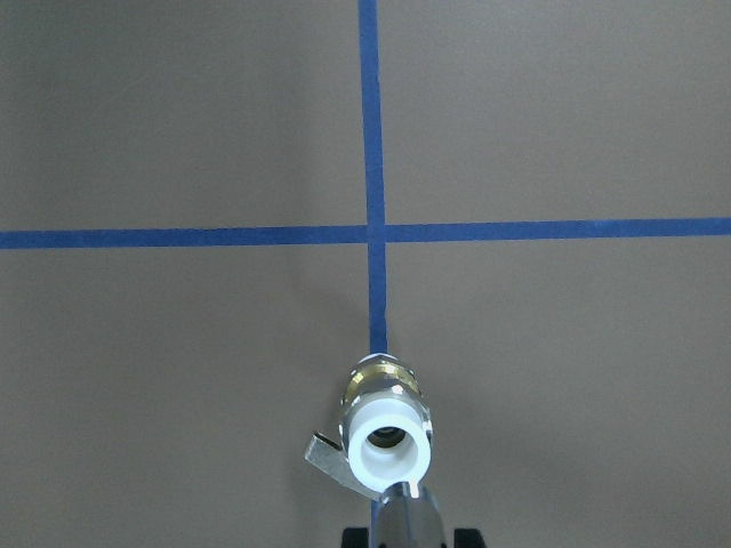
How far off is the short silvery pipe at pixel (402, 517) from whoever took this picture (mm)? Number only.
153
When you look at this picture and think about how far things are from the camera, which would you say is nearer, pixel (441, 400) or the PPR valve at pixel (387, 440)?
PPR valve at pixel (387, 440)
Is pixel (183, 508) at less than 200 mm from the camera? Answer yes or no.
no
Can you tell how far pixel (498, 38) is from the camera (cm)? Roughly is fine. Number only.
28
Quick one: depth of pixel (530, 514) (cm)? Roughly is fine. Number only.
31
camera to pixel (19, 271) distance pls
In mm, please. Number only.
297
